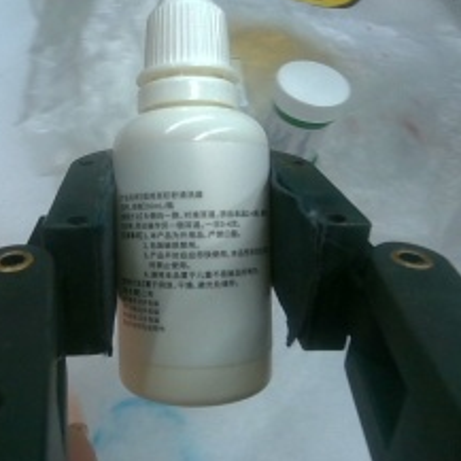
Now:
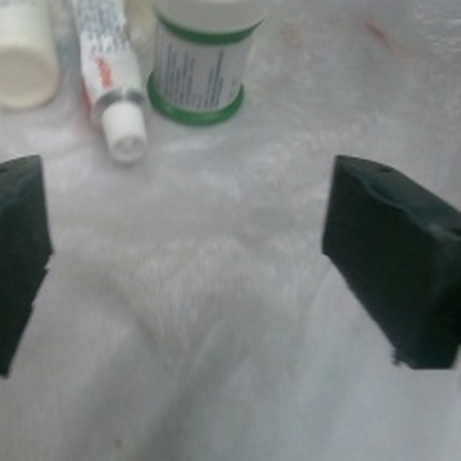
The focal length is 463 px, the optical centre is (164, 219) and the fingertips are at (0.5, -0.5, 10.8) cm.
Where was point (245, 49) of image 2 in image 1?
[323, 132]
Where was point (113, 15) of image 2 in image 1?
[240, 99]
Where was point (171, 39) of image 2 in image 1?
[279, 120]
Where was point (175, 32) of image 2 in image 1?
[282, 117]
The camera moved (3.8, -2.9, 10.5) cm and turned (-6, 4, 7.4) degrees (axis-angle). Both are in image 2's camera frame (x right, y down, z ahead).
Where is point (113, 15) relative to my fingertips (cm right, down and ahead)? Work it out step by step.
In image 1: (240, 99)
Lens distortion: small
Without the rotation = (240, 99) rotated by (6, -4, -7.4) degrees = (190, 40)
Disparity in x = 190 − 113 = 77 px
Pixels from centre = 190 − 164 = 26 px
Depth = (focal length × move right − pixels from centre × move ahead) / disparity = (463 × 3.8 − 26 × 10.5) / 77 = (1759.4 − 273) / 77 = 1486.4 / 77 = 19.3 cm
Right of the camera = (x − centre x) × depth / focal length = (113 − 164) × 19.3 / 463 = -2.1 cm
Down from the camera = (y − centre y) × depth / focal length = (15 − 219) × 19.3 / 463 = -8.5 cm
Offset = (right, down, depth) − fingertips = (-2.1, -8.5, 19.3) − (0.5, -0.5, 10.8) = (-2.6, -8.0, 8.5) cm
Would closing now pinch that exact spot? no
